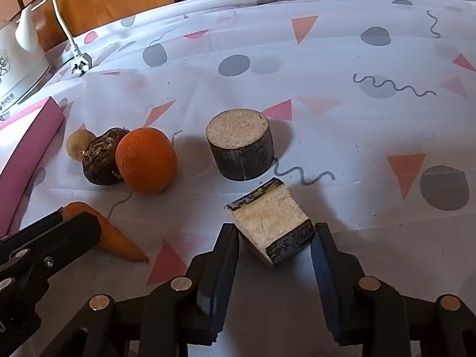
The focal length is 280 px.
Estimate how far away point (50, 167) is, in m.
0.184
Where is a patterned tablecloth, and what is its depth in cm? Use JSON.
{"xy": [437, 113], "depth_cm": 16.9}
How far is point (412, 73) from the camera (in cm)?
20.2
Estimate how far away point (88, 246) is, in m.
0.109
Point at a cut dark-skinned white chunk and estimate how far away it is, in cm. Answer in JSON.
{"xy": [272, 228], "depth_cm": 10.5}
